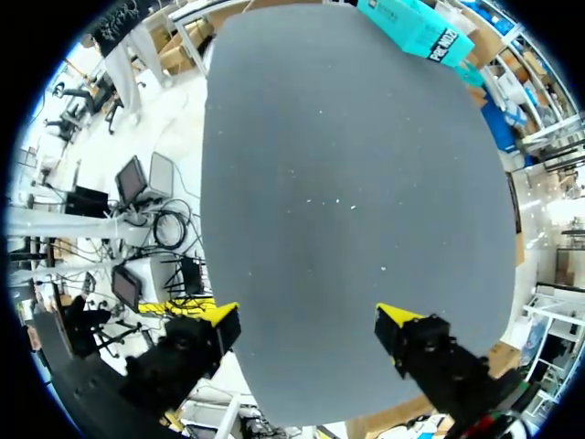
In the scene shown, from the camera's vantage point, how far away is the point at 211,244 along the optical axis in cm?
25.3

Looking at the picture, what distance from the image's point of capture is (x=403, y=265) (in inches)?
10.14

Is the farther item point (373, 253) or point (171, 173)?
point (171, 173)

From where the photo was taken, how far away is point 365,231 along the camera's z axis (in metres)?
0.258

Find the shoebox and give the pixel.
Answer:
(416, 27)

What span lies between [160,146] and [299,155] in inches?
54.17

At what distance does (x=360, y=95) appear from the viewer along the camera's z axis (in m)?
0.265

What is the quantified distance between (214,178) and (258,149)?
79 millimetres

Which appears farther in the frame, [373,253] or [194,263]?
[194,263]

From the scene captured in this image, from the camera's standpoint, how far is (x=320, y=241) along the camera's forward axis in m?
0.256

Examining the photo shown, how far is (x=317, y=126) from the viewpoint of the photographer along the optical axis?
0.261 metres

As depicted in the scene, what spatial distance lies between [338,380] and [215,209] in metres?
0.335

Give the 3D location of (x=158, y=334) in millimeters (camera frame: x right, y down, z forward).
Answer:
(-1095, 748, 975)

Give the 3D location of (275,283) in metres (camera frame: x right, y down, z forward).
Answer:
(-0.040, 0.067, 0.253)

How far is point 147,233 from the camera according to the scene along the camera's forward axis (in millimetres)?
813

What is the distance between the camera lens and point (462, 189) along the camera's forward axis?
0.264 meters

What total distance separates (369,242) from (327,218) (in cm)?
6.9
